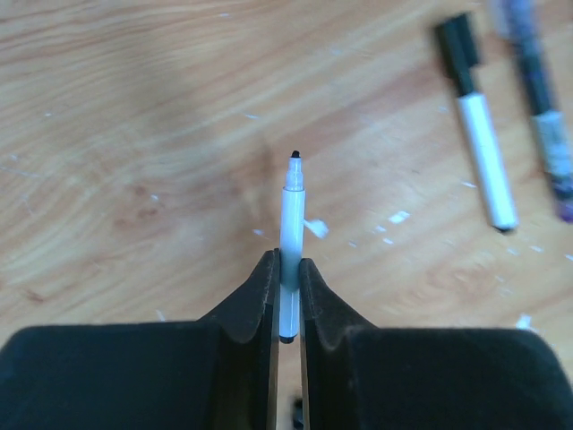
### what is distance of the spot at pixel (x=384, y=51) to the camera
0.154 m

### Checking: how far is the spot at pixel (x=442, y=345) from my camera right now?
0.033 m

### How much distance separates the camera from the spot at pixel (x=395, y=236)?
0.177 m

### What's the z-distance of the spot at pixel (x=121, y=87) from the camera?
0.151 m

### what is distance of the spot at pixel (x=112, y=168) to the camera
0.160 m

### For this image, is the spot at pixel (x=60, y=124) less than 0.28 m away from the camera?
yes

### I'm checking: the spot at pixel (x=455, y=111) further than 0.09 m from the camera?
yes

